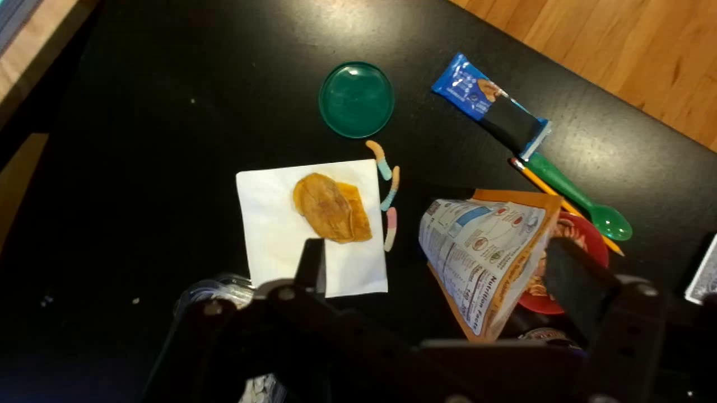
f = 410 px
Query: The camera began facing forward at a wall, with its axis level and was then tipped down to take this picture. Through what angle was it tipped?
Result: Roughly 82°.
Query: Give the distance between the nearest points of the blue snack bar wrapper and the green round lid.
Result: Roughly 0.046 m.
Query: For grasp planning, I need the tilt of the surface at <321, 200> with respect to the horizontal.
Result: Roughly 8°.
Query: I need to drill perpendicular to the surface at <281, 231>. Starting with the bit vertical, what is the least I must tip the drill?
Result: Roughly 1°.
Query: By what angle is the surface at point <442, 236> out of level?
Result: Roughly 76°.
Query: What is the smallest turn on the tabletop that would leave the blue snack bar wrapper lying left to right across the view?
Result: Roughly 36°.
